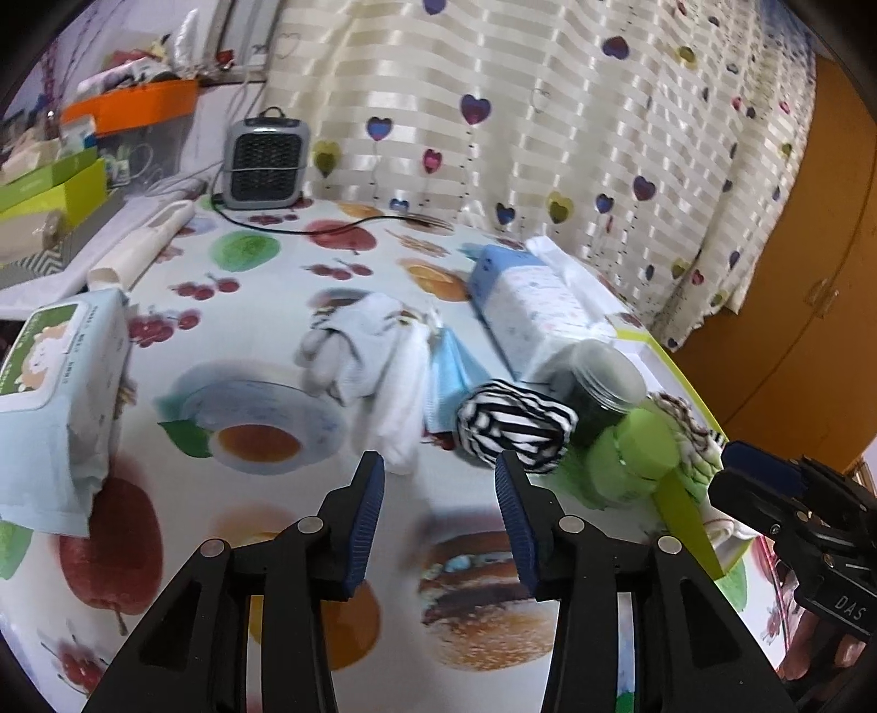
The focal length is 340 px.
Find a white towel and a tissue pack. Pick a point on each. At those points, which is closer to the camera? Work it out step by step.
White towel: at (397, 417), depth ≈ 17.1 cm
Tissue pack: at (534, 318), depth ≈ 25.3 cm
Depths: 17.1 < 25.3
Answer: white towel
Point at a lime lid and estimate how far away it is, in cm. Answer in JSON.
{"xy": [644, 436], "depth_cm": 18.8}
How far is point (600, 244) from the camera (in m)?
0.716
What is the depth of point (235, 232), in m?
0.329
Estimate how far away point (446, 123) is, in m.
0.507
